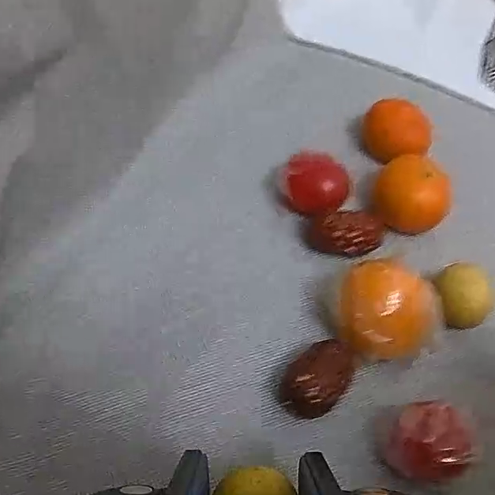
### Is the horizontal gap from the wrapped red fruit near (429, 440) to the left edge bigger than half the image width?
Yes.

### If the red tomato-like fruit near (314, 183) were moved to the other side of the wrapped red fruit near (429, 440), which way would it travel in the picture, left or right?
Right.

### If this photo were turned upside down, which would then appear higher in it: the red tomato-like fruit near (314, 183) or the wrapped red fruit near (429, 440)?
The wrapped red fruit.

